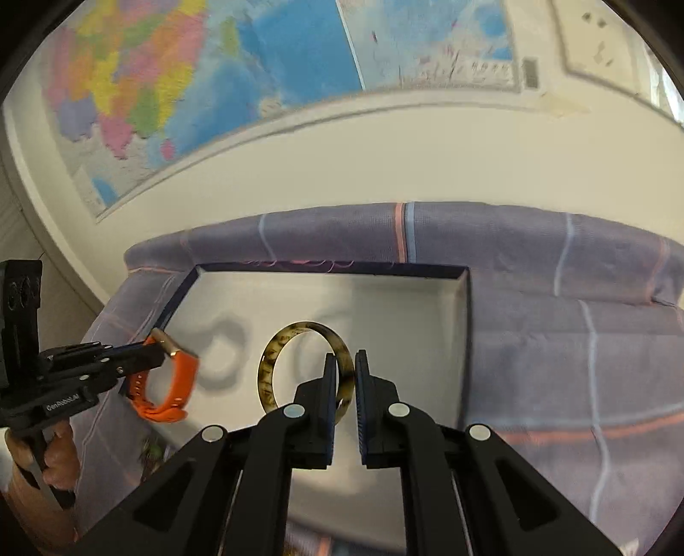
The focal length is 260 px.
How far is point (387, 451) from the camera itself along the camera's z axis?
0.065m

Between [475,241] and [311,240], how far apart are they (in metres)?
0.171

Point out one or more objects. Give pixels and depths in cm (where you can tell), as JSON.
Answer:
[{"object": "coloured map", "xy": [171, 85]}, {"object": "watch", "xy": [176, 386], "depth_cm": 13.3}, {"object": "tortoiseshell bangle", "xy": [267, 372]}]

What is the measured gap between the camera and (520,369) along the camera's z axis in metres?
0.146

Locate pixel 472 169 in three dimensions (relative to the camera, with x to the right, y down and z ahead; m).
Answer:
(0.116, -0.113, 0.194)

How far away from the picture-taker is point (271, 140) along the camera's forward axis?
231 mm

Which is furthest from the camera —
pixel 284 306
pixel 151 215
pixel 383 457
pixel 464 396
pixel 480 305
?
pixel 151 215

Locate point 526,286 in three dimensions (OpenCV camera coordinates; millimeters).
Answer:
(162, -9, 191)

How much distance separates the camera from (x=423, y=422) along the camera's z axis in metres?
0.070

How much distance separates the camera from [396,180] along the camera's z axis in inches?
9.04

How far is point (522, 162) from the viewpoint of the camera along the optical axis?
169 mm

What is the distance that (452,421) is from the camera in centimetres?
13.6

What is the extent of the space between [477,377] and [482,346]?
0.025m

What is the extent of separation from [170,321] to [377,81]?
12.65 inches

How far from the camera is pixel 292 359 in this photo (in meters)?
0.204

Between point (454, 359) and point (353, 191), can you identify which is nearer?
point (454, 359)

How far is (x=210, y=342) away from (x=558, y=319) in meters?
0.314

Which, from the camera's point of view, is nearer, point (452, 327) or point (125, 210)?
point (452, 327)
